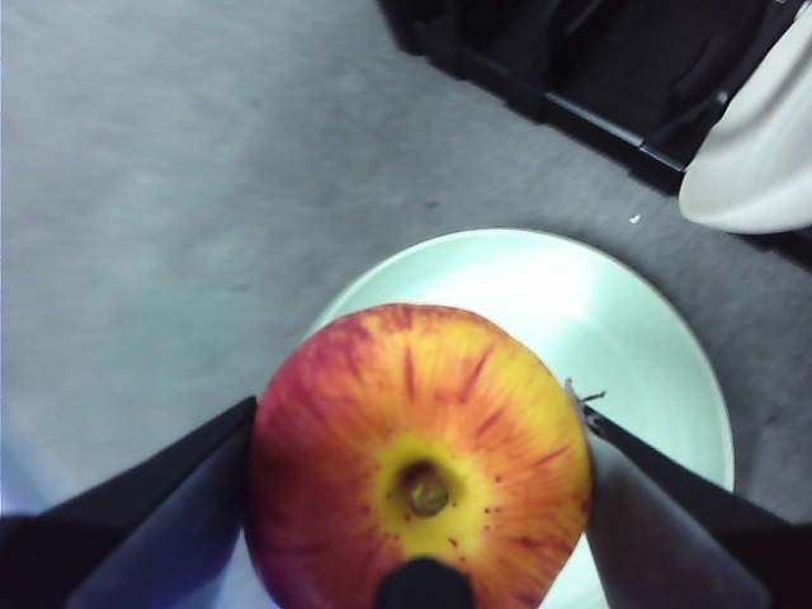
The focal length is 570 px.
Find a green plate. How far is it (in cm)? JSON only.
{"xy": [604, 330], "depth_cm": 27.3}
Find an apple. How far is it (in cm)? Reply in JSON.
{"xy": [415, 434], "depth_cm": 10.3}
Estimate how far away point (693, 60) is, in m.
0.293
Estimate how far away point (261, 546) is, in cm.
10.4
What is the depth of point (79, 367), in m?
0.349
